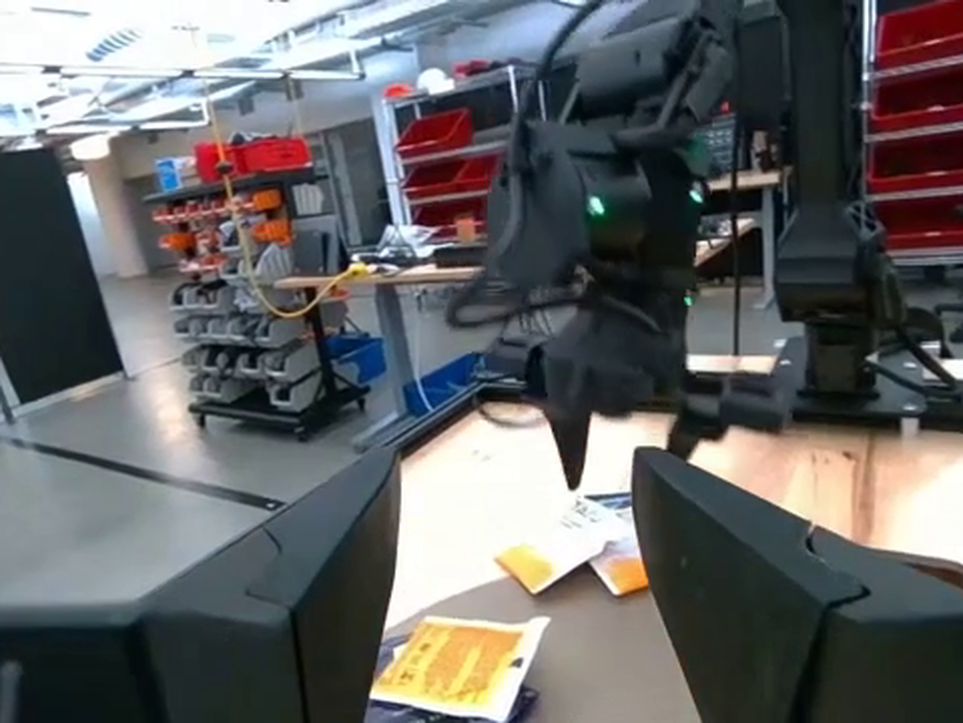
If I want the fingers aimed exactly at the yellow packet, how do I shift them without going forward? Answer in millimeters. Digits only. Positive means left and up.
[+11, -203]
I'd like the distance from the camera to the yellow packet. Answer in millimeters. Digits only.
335
